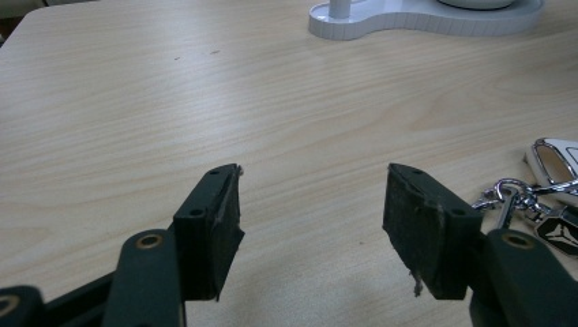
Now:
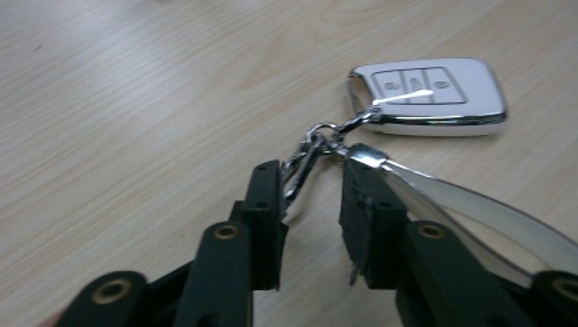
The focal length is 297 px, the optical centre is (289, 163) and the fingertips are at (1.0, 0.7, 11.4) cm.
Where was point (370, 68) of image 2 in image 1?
[560, 142]
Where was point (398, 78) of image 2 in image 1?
out of view
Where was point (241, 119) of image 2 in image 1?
[414, 154]
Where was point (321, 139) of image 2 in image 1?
[515, 194]
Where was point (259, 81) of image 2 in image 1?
[429, 126]
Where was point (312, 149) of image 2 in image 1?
[509, 200]
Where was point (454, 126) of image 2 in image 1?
out of view
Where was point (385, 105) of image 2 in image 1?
out of view
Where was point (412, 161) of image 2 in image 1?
out of view
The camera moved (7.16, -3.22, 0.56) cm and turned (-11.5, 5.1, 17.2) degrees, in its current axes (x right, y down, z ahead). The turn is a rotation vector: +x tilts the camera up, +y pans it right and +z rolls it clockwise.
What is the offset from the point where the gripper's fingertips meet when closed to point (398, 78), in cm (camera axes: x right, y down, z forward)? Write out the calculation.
Same point in image 1: out of view, so can't triangulate
Depth by eye ≈ 13.5 cm
Right of the camera = (x − centre x) × depth / focal length = (398 − 289) × 13.5 / 297 = 5.0 cm
Down from the camera = (y − centre y) × depth / focal length = (78 − 163) × 13.5 / 297 = -3.9 cm
Offset = (right, down, depth) − fingertips = (5.0, -3.9, 13.5) − (1.0, 0.7, 11.4) = (4.0, -4.6, 2.1) cm
Between the fingers? no
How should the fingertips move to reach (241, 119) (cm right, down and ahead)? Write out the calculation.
Same point in image 1: (414, 154)
Lens distortion: small
Without the rotation = (414, 154) rotated by (11.5, -5.1, -17.2) degrees = (371, 62)
Parallax in x = 371 − 241 = 130 px
Pixels from centre = 371 − 289 = 82 px
Depth = (focal length × move right − pixels from centre × move ahead) / parallax = (297 × 7.16 − 82 × 0.56) / 130 = (2126.52 − 45.92) / 130 = 2080.6 / 130 = 16.0 cm
Right of the camera = (x − centre x) × depth / focal length = (241 − 289) × 16.0 / 297 = -2.6 cm
Down from the camera = (y − centre y) × depth / focal length = (119 − 163) × 16.0 / 297 = -2.4 cm
Offset = (right, down, depth) − fingertips = (-2.6, -2.4, 16.0) − (1.0, 0.7, 11.4) = (-3.6, -3.1, 4.6) cm
Between the fingers? no
